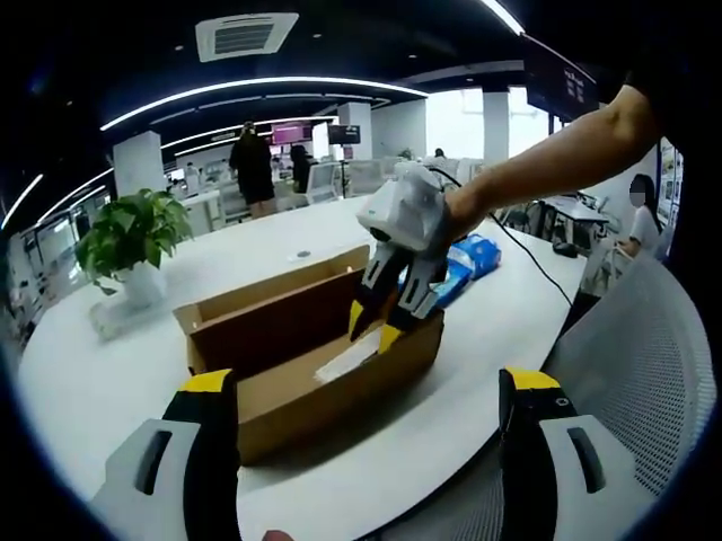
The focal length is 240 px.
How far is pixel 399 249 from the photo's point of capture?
10.57 inches

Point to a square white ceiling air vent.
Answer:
(244,34)

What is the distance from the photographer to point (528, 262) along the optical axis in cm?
54.8

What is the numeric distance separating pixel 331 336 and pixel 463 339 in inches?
8.08

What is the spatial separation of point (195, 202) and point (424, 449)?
3.276 metres

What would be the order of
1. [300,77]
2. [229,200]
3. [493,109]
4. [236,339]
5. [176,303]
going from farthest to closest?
[493,109] > [300,77] > [229,200] > [176,303] > [236,339]

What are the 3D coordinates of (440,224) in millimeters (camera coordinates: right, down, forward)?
(68, -42, 221)

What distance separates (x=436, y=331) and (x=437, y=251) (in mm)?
100

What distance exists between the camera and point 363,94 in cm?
509.6

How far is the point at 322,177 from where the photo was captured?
2.748 metres

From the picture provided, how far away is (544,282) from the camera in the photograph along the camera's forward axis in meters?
0.458

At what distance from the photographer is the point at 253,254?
26.65 inches

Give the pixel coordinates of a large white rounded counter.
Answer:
(102, 372)

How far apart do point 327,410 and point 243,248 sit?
681mm

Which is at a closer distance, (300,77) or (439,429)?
(439,429)

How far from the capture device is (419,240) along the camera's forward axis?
0.696 feet

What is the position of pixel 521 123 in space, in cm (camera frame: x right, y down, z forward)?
(309.1, -294.5, 343.5)

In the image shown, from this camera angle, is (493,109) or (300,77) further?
(493,109)

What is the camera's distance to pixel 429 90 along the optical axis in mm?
4627

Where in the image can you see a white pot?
(143, 286)
